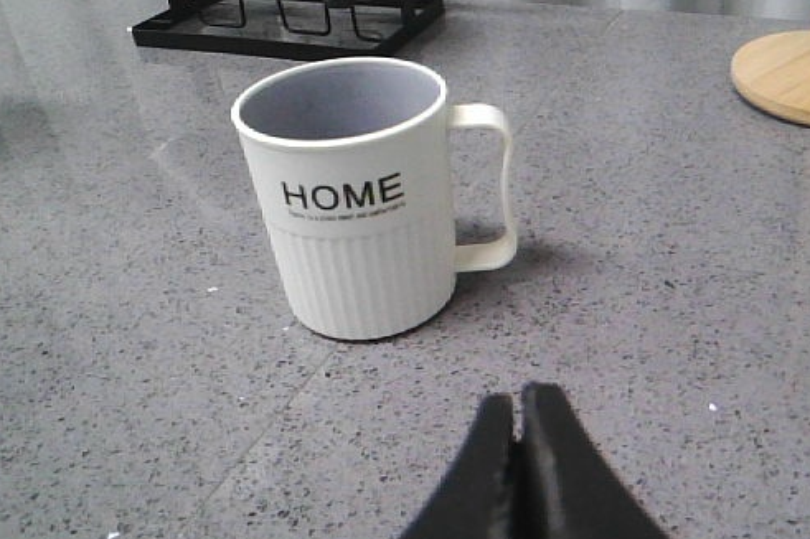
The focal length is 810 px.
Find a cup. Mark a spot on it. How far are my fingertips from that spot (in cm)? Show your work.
Where the fingertips would meet: at (528, 450), depth ≈ 11.7 cm
Cup: at (386, 164), depth ≈ 29.6 cm
Ahead = object depth - fingertip depth = 29.6 - 11.7 = 17.9 cm
Right of the fingertips ≈ -4.7 cm
Down from the fingertips ≈ -5.5 cm
Straight-line distance = √(ahead² + right² + down²) = √(17.9² + (-4.7)² + (-5.5)²) = 19.3 cm
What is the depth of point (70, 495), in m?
0.284
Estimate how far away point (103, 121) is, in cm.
54.8
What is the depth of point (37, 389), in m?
0.329
